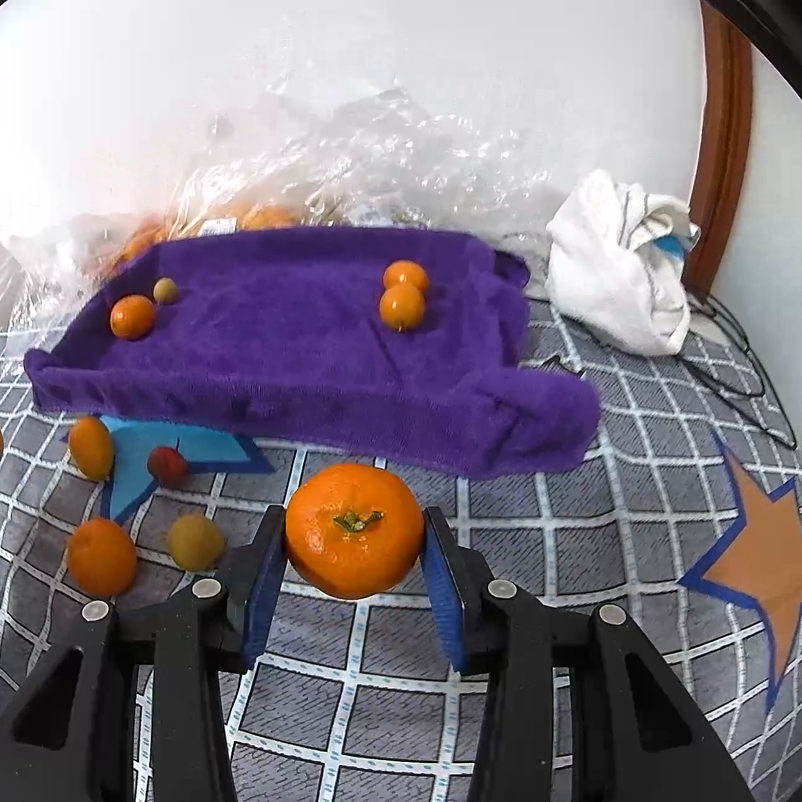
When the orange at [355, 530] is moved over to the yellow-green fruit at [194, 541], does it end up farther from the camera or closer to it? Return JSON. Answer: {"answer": "farther"}
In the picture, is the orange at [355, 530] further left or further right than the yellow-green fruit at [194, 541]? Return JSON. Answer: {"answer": "right"}
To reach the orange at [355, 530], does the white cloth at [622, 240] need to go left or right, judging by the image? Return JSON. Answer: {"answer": "left"}
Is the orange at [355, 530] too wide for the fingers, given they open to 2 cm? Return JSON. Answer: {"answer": true}
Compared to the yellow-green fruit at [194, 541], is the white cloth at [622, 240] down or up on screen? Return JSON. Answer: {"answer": "up"}
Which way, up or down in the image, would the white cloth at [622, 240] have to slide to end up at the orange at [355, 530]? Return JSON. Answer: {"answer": "down"}
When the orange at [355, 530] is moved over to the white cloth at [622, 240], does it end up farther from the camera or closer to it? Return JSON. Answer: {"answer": "farther"}
